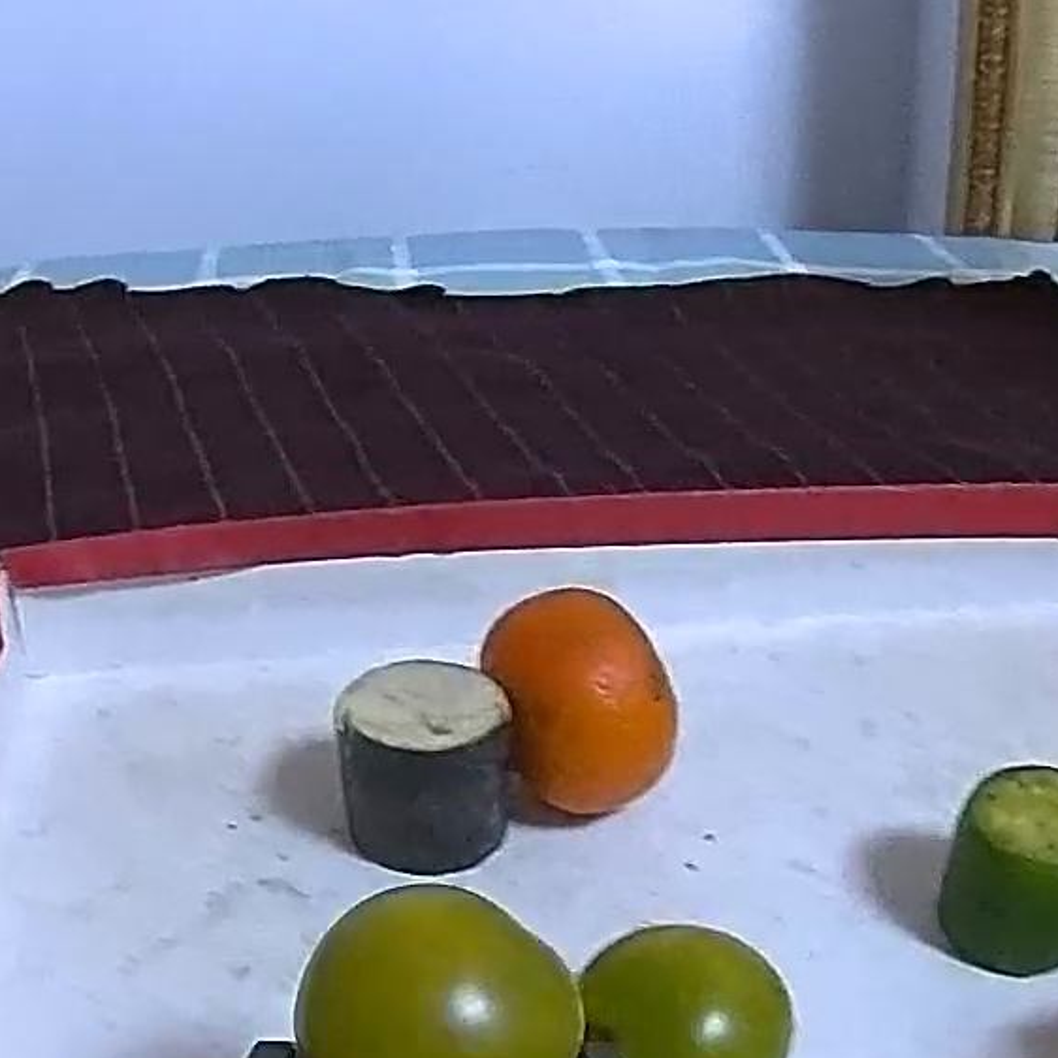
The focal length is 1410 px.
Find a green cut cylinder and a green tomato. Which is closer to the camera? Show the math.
Green cut cylinder: at (1038, 849), depth ~ 22.8 cm
Green tomato: at (432, 1019), depth ~ 13.8 cm
Compare the depths: 13.8 < 22.8
Closer to the camera: green tomato
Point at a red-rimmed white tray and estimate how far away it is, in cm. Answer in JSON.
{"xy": [96, 857], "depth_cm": 27.3}
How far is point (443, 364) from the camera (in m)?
0.488
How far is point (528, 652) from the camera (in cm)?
26.5
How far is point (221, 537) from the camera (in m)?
0.314
